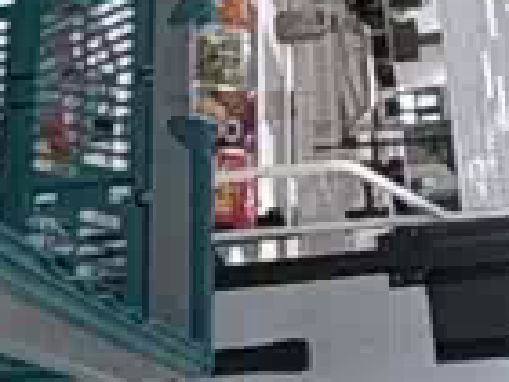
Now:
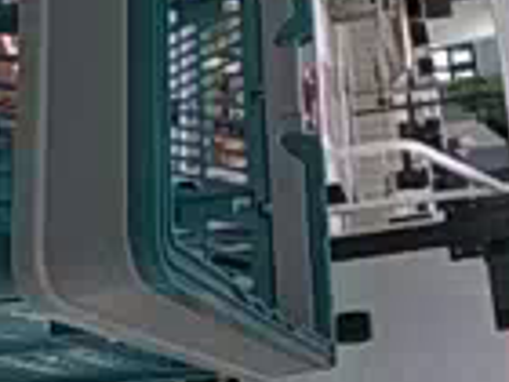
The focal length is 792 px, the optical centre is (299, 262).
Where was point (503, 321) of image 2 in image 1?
[443, 353]
